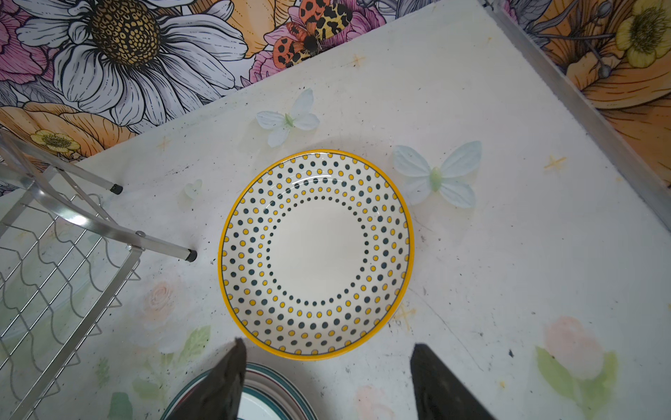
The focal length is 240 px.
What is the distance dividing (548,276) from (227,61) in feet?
1.774

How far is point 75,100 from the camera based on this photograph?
403mm

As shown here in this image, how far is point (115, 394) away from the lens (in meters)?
0.289

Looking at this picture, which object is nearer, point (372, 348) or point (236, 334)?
point (372, 348)

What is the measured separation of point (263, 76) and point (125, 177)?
1.019ft

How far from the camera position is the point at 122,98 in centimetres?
42.3

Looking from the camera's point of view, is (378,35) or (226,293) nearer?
(226,293)

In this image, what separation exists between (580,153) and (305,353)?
36.7 cm

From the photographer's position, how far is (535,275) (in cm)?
24.7

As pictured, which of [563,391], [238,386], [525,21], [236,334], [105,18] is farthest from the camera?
[525,21]

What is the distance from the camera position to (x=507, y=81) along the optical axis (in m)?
0.340

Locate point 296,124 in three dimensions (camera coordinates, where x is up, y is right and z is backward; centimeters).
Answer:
(13.1, -6.5, -39.4)

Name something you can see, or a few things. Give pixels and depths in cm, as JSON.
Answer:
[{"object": "yellow-rimmed dotted plate", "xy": [315, 254], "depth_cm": 27.6}]

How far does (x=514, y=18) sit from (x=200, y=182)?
56.9 cm

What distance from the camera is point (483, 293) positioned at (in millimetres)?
250

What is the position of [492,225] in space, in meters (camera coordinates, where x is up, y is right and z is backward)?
(-0.017, 0.177, -0.273)

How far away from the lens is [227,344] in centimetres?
28.4

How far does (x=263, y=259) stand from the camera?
277mm
